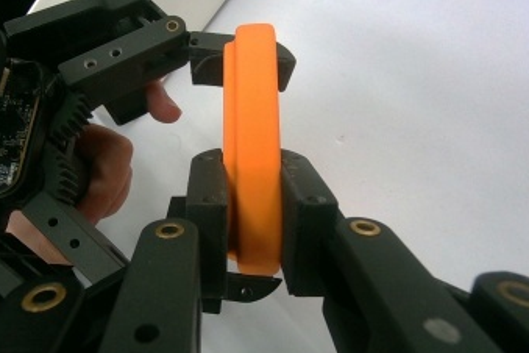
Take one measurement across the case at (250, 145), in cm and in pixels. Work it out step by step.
True span: about 7.9 cm
Endpoints: (247, 24), (255, 273)
Span in pixels = sqrt((255 - 247)^2 + (273 - 24)^2) = 249 px
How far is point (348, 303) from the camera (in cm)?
7.1
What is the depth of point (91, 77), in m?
0.128
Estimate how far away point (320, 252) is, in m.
0.080
